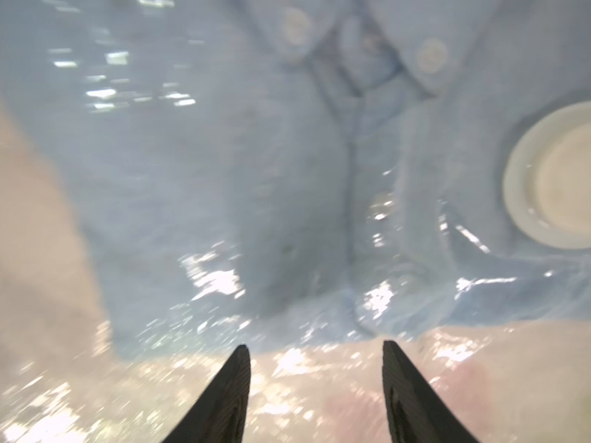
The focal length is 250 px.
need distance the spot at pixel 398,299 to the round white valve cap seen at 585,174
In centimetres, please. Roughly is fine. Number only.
11

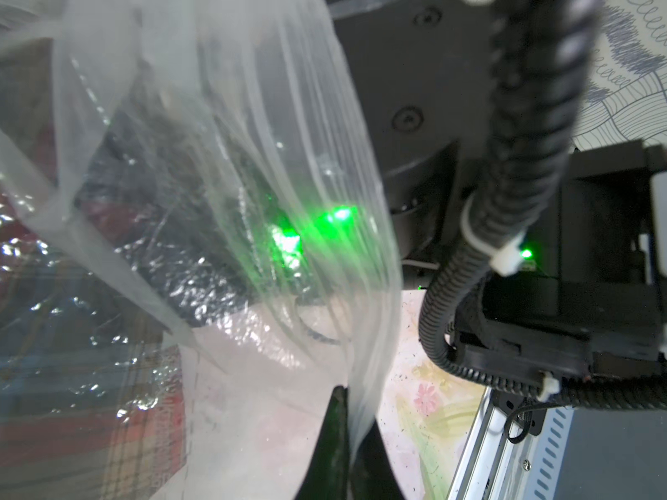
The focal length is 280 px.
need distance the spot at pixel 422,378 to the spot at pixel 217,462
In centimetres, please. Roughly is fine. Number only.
20

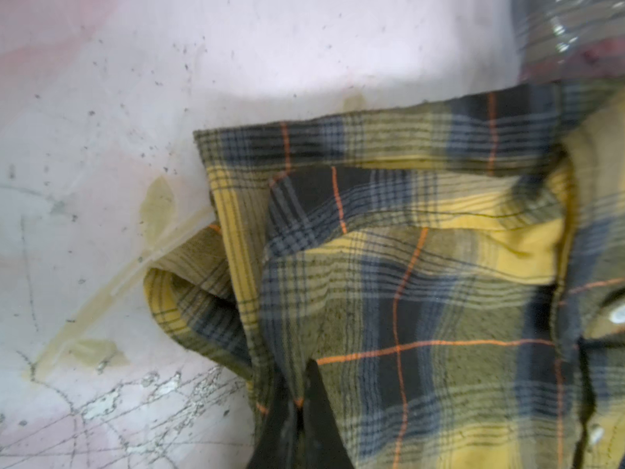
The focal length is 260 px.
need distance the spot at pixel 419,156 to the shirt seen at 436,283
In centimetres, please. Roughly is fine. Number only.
5

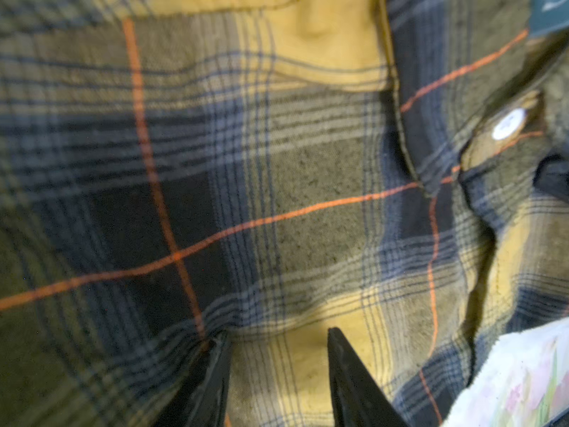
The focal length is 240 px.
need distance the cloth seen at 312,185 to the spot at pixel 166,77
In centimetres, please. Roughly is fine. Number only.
6

